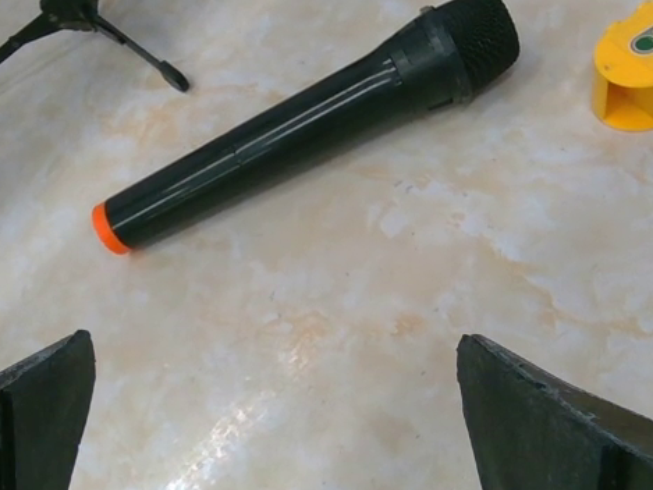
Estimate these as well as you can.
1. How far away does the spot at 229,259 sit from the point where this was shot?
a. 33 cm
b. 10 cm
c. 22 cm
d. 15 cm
a
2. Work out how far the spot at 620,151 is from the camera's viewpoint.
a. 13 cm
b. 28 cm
b
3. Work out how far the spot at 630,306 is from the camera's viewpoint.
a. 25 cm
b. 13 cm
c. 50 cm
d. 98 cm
a
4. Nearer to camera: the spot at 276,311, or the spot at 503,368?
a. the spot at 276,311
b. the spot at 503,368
b
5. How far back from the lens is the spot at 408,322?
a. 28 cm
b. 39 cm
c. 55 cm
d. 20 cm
a
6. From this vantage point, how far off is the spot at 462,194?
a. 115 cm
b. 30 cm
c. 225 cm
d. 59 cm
b
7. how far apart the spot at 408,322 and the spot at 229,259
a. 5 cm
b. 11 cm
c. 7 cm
b
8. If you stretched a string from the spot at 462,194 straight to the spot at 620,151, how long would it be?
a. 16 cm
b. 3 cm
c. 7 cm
c
